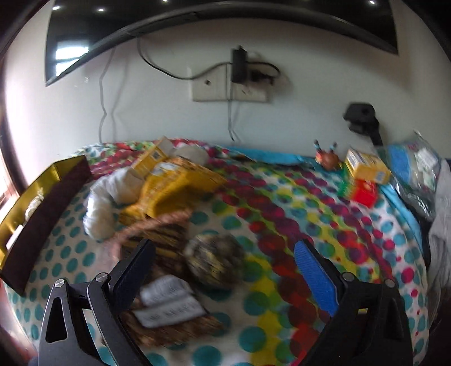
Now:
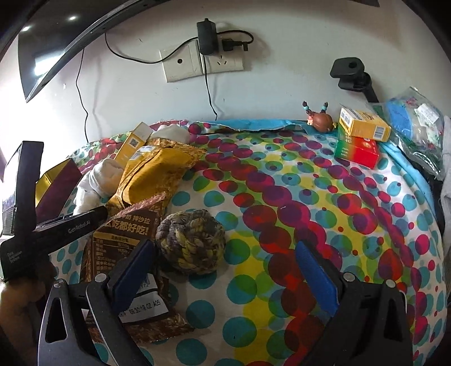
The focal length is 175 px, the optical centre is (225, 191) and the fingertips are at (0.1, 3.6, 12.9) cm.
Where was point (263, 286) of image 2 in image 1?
[273, 302]
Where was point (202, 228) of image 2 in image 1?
[231, 251]
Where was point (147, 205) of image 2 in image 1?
[174, 221]
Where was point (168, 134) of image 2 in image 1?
[190, 155]
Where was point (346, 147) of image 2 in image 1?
[349, 188]
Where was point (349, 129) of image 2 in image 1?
[353, 171]
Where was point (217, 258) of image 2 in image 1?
[237, 276]
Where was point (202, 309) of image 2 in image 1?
[221, 318]
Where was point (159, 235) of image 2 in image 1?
[190, 252]
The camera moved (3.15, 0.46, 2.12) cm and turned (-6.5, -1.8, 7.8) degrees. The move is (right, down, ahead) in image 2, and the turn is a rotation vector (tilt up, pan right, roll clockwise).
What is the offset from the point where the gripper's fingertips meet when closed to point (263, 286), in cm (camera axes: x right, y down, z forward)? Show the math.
In image 1: (273, 302)
Lens distortion: too large to triangulate
Estimated depth ≈ 11.9 cm
Right of the camera ≈ 3.0 cm
Down from the camera ≈ 7.4 cm
From the fingertips = (right, down, depth) - fingertips = (3.0, 7.4, 11.9) - (0.1, 3.6, 12.9) = (2.9, 3.8, -1.0) cm
Between the fingers? no
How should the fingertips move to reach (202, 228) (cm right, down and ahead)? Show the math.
In image 1: (231, 251)
Lens distortion: small
Without the rotation = (231, 251) rotated by (6.5, 1.8, -7.8) degrees = (243, 228)
Parallax in x = 243 - 202 = 41 px
Pixels from centre = 243 - 225 = 18 px
Depth = (focal length × move right - pixels from centre × move ahead) / parallax = (175 × 3.15 - 18 × 2.12) / 41 = (551.25 - 38.16) / 41 = 513.09 / 41 = 12.5 cm
Right of the camera = (x - centre x) × depth / focal length = (202 - 225) × 12.5 / 175 = -1.6 cm
Down from the camera = (y - centre y) × depth / focal length = (228 - 191) × 12.5 / 175 = 2.6 cm
From the fingertips = (right, down, depth) - fingertips = (-1.6, 2.6, 12.5) - (0.1, 3.6, 12.9) = (-1.7, -1.0, -0.4) cm
Between the fingers? maybe
